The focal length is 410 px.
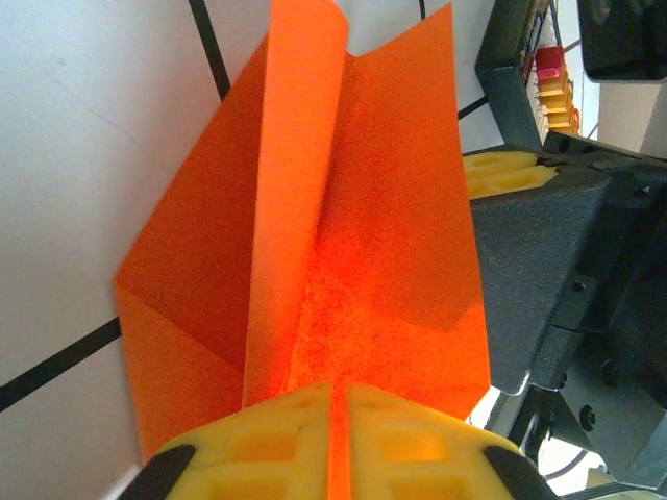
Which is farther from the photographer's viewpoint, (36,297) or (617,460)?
(617,460)

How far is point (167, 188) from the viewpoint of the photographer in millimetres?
87

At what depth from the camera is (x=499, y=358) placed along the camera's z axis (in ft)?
0.348

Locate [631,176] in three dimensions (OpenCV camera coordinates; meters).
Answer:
(0.067, -0.017, 0.091)

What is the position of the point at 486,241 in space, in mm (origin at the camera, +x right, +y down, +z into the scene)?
(35, -3, 94)

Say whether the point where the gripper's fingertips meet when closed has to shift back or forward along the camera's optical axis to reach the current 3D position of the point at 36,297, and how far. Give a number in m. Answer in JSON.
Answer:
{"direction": "back", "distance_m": 0.023}

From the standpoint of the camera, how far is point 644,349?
0.309 feet

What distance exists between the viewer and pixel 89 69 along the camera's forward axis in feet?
0.240

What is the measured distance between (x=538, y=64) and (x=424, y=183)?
16.7 centimetres

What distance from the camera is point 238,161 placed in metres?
0.097

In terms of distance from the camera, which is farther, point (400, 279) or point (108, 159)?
point (400, 279)

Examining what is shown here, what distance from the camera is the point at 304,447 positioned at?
0.065 metres

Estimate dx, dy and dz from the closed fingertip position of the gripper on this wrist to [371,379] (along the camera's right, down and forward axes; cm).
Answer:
(0.9, -0.1, 1.5)

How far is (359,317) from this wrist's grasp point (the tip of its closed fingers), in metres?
0.024

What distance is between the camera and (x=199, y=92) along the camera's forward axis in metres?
0.090

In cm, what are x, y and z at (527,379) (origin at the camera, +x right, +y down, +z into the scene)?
(5.3, 3.4, 11.0)

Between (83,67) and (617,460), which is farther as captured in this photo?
(617,460)

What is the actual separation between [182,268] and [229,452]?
4.2 centimetres

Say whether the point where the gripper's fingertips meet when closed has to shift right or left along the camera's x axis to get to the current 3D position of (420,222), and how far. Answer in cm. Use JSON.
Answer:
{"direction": "right", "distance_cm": 2.0}

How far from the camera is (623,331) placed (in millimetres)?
100

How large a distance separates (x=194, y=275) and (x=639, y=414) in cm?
10.5

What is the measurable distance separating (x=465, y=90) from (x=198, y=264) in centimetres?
15.7

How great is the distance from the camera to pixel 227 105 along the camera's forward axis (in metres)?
0.094

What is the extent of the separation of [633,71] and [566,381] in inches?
3.52

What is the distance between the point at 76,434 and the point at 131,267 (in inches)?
1.32
